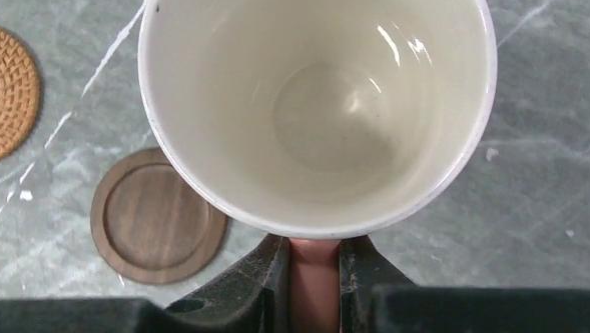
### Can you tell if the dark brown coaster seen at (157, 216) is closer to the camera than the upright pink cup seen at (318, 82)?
No

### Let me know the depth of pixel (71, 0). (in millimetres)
319 mm

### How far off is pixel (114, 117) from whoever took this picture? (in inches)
12.2 in

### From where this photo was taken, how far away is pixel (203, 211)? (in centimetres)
29.3 cm

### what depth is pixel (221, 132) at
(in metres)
0.129 m

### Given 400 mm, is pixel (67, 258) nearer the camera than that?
Yes

